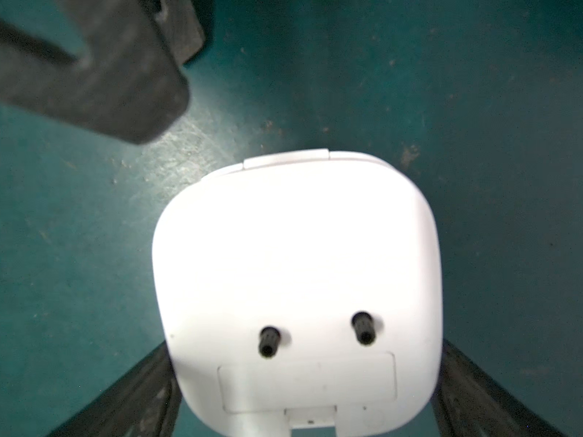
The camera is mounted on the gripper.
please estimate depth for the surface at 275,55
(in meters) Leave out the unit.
0.106
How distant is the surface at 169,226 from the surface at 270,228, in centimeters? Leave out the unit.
2.9
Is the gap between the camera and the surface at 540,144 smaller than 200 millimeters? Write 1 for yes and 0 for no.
1
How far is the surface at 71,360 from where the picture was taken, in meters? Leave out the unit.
0.137
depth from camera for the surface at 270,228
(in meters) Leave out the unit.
0.071
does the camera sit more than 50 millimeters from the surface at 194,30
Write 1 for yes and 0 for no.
1
